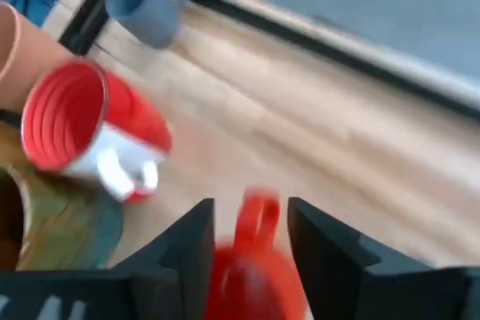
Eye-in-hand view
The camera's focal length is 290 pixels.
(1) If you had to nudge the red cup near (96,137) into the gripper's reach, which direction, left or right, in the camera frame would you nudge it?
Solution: right
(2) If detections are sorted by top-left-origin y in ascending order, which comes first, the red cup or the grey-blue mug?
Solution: the grey-blue mug
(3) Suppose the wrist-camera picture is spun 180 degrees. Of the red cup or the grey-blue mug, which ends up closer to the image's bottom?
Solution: the grey-blue mug
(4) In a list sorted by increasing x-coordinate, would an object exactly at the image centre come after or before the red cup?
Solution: after
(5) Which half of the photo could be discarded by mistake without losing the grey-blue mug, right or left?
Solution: right
